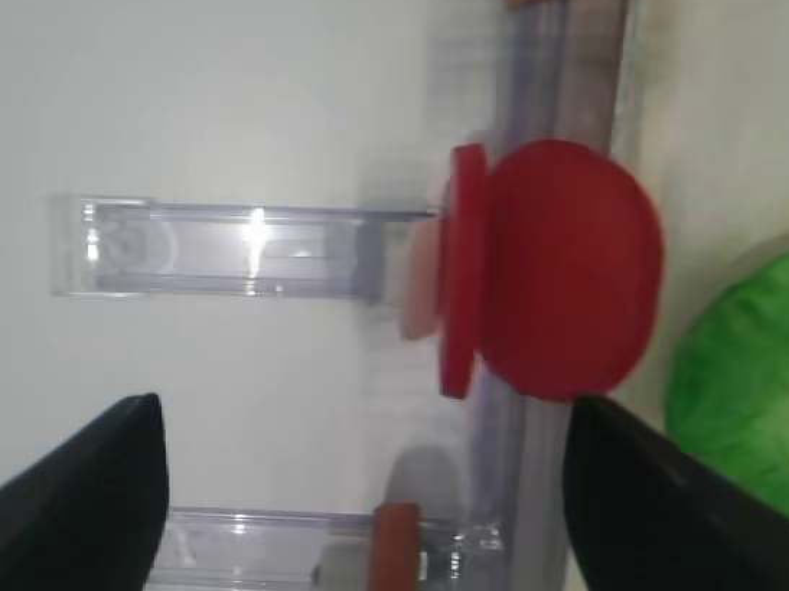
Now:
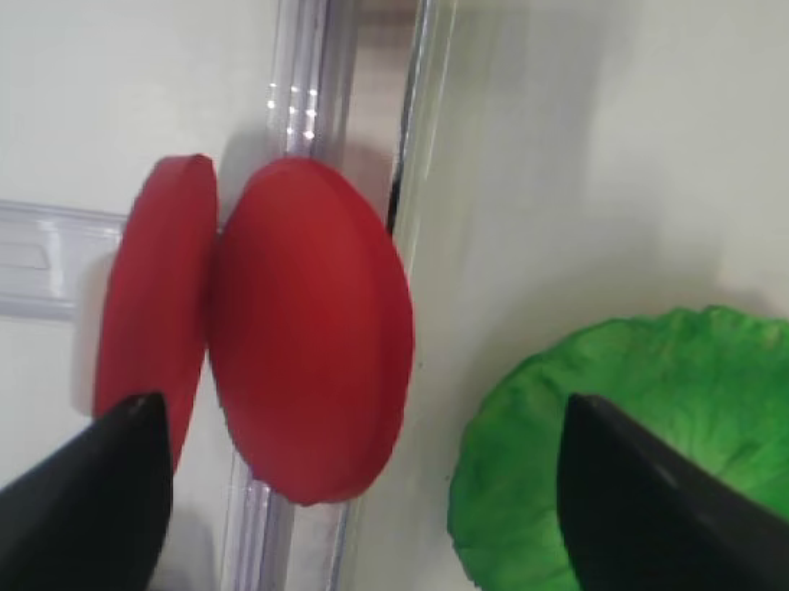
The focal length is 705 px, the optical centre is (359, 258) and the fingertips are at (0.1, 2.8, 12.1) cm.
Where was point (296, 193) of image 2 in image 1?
[554, 164]
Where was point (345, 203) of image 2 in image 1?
[604, 168]
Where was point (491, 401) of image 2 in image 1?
[697, 327]
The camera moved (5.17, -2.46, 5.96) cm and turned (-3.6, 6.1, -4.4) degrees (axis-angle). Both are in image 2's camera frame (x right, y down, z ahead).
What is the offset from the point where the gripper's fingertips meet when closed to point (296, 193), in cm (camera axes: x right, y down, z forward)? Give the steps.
Same point in image 1: (554, 164)
Lens distortion: small
With the camera's turn undone = (554, 164) rotated by (3.6, -6.1, 4.4) degrees = (485, 134)
Parallax in x = 485 - 296 = 189 px
Pixels from centre = 485 - 359 = 126 px
Depth = (focal length * move right - pixels from centre * move ahead) / parallax = (705 * 5.17 - 126 * 5.96) / 189 = (3644.85 - 750.96) / 189 = 2893.89 / 189 = 15.3 cm
Right of the camera = (x - centre x) * depth / focal length = (296 - 359) * 15.3 / 705 = -1.4 cm
Down from the camera = (y - centre y) * depth / focal length = (193 - 258) * 15.3 / 705 = -1.4 cm
From the fingertips = (right, down, depth) - fingertips = (-1.4, -1.4, 15.3) - (0.1, 2.8, 12.1) = (-1.5, -4.2, 3.2) cm
Between the fingers? no
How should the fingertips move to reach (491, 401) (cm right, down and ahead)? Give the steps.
Same point in image 1: (697, 327)
Lens distortion: small
With the camera's turn undone = (697, 327) rotated by (3.6, -6.1, 4.4) degrees = (603, 302)
Parallax in x = 603 - 491 = 112 px
Pixels from centre = 603 - 359 = 244 px
Depth = (focal length * move right - pixels from centre * move ahead) / parallax = (705 * 5.17 - 244 * 5.96) / 112 = (3644.85 - 1454.24) / 112 = 2190.61 / 112 = 19.6 cm
Right of the camera = (x - centre x) * depth / focal length = (491 - 359) * 19.6 / 705 = 3.7 cm
Down from the camera = (y - centre y) * depth / focal length = (401 - 258) * 19.6 / 705 = 4.0 cm
From the fingertips = (right, down, depth) - fingertips = (3.7, 4.0, 19.6) - (0.1, 2.8, 12.1) = (3.6, 1.2, 7.5) cm
Between the fingers? no
